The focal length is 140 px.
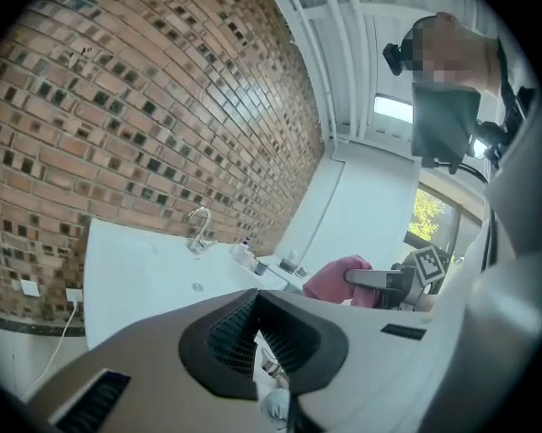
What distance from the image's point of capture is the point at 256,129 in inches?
30.78

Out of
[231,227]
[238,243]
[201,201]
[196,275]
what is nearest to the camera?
[196,275]

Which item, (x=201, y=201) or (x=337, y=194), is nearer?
(x=201, y=201)

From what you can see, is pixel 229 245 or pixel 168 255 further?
pixel 229 245

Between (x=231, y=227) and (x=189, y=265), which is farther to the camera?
(x=231, y=227)

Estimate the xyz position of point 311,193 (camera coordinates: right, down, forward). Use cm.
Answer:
(57.1, -32.5, 191.4)

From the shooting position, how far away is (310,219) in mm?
1843

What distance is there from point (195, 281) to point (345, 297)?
59.3cm

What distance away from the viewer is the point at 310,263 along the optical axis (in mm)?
1713

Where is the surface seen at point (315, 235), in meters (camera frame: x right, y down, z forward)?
(0.590, 0.250, 1.766)

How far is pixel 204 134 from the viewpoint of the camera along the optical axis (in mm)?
546

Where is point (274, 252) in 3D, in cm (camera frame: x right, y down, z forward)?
(5.4, 50.3, 190.0)

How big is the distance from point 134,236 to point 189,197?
320 mm

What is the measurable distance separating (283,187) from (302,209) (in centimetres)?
65.0

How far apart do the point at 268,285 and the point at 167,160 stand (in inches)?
34.81

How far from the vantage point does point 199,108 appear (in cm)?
47.0

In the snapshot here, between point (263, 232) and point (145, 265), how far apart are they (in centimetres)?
111.7

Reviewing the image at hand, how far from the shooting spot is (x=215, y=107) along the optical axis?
1.713 feet

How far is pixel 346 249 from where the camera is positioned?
1600 mm

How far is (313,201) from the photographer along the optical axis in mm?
1883

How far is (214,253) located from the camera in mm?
837

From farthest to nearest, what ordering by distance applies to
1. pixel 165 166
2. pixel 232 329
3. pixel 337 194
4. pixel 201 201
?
pixel 337 194 > pixel 201 201 > pixel 165 166 > pixel 232 329

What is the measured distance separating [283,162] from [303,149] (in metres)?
0.367
